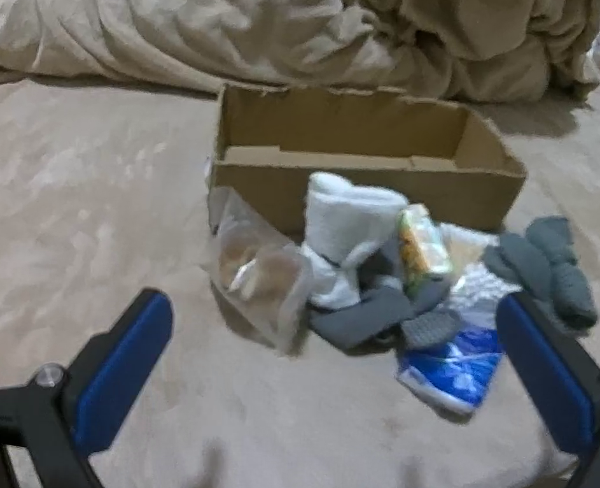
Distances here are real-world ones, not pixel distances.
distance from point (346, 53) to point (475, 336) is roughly thirty-seven centimetres
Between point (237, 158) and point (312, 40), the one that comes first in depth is point (237, 158).
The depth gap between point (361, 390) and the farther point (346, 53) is twenty-two centimetres.
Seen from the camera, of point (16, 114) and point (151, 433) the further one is point (16, 114).
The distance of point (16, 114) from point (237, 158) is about thirty-four centimetres.
